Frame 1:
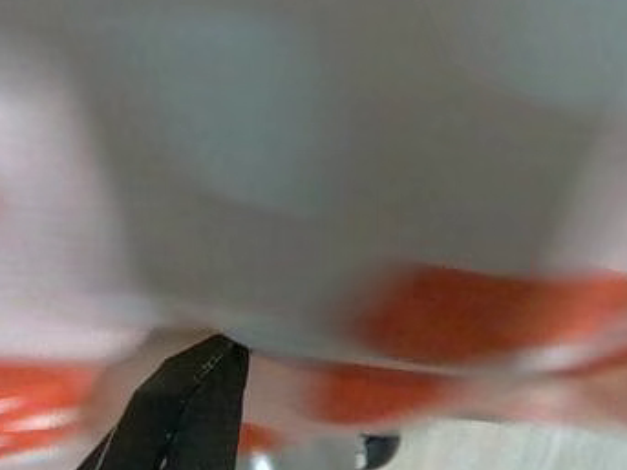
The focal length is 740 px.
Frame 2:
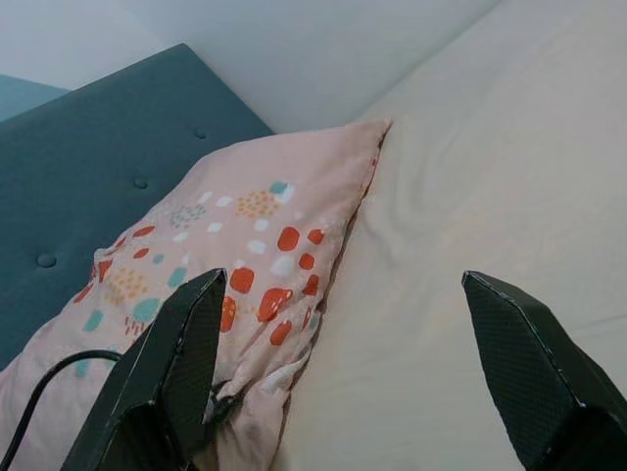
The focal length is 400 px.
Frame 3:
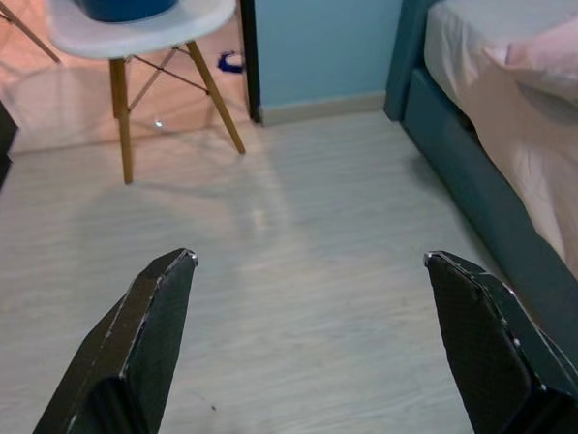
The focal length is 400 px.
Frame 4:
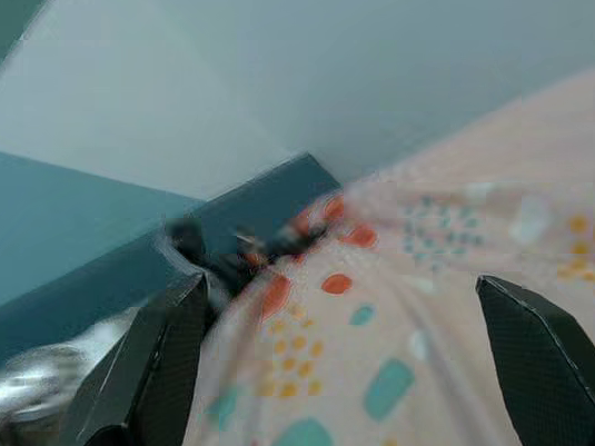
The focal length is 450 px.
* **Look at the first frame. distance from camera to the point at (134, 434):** 85 mm
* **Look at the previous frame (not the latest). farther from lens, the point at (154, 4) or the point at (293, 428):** the point at (154, 4)
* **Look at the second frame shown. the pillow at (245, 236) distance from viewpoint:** 510 mm
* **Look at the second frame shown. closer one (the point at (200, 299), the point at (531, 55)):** the point at (200, 299)
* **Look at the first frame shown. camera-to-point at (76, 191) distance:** 87 mm
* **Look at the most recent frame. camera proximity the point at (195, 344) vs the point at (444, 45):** the point at (195, 344)
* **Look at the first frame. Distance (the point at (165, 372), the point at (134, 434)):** 9 mm
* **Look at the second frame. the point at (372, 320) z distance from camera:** 393 mm
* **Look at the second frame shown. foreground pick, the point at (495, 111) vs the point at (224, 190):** the point at (495, 111)
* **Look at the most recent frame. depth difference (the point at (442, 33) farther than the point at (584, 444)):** 794 mm
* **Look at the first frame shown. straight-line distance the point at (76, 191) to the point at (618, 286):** 66 mm
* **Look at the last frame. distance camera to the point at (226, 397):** 373 mm
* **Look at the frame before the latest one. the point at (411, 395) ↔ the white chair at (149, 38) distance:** 907 mm
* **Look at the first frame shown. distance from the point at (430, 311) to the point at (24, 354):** 62 mm
